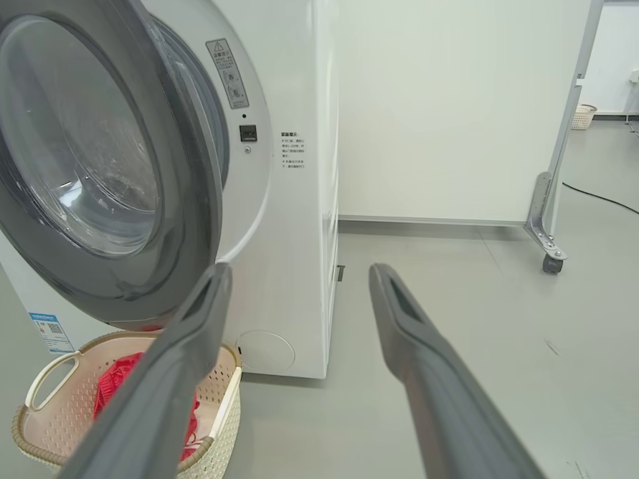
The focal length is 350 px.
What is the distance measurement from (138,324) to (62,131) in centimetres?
30.2

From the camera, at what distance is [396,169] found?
3.433 feet

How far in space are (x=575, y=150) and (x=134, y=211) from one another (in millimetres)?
2281

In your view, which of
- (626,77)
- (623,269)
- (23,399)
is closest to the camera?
(23,399)

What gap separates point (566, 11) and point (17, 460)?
1380 mm

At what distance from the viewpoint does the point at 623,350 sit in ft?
2.420

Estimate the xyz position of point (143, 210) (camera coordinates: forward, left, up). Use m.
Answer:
(0.511, 0.263, 0.045)

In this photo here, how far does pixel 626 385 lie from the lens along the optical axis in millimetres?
658

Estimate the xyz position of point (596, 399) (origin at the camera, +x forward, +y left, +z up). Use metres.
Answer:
(0.631, -0.487, -0.282)

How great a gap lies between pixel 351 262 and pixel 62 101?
78.2 centimetres

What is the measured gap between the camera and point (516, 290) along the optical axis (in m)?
0.925

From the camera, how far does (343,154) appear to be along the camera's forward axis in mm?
1042

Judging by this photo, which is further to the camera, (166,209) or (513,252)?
(513,252)

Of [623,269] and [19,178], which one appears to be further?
[623,269]

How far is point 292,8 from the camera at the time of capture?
37.7cm

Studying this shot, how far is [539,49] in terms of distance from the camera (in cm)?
87.2

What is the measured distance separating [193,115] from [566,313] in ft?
2.997

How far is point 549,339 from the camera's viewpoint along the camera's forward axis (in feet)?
2.514

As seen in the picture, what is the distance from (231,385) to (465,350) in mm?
507

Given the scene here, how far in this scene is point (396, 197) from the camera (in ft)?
3.575

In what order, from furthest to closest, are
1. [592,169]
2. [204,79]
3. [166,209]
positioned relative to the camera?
[592,169] > [204,79] > [166,209]

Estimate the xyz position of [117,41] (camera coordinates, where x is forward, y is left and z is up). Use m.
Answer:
(0.276, 0.161, 0.159)

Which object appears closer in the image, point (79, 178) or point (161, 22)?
point (161, 22)
